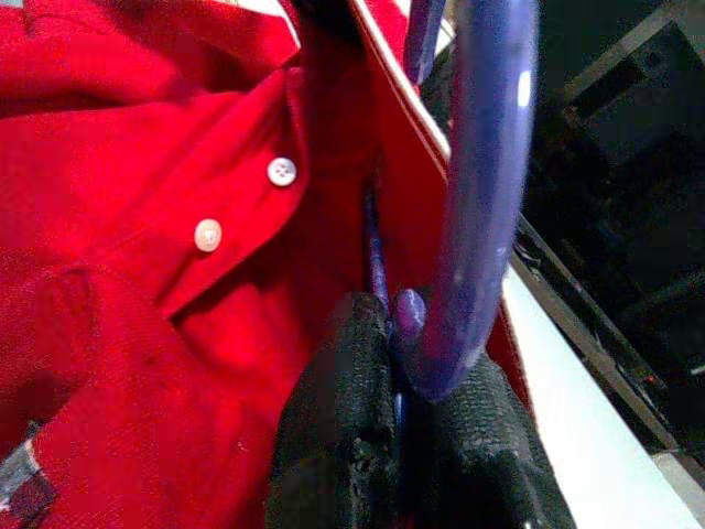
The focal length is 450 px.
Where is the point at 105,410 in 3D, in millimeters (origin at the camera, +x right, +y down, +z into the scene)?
(-57, 34, 102)

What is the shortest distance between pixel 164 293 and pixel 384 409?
105mm

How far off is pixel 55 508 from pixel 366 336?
0.08 meters

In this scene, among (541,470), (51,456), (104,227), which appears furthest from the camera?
(104,227)

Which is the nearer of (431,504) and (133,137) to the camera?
(431,504)

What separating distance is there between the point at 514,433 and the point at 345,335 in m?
0.03

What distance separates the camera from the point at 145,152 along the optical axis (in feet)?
0.49

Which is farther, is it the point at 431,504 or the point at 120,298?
the point at 120,298

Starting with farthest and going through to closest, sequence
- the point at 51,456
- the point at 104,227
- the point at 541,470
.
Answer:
the point at 104,227, the point at 51,456, the point at 541,470

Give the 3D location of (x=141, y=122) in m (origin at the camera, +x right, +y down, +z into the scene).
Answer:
(-0.074, -0.048, 0.155)

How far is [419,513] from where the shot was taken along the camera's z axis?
61mm

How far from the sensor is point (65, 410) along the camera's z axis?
10.0 cm

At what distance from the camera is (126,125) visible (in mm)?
152

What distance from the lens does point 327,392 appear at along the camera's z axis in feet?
0.21

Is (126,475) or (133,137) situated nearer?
(126,475)

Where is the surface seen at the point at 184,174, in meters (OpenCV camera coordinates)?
(-0.058, -0.030, 0.153)

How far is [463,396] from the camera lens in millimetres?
62

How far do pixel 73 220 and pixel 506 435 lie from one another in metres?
0.13

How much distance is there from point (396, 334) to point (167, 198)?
0.357ft

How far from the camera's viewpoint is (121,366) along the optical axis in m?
0.11

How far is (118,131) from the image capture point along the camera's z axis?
14.9 centimetres

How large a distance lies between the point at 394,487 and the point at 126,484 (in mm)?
70

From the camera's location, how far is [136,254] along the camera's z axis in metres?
0.14
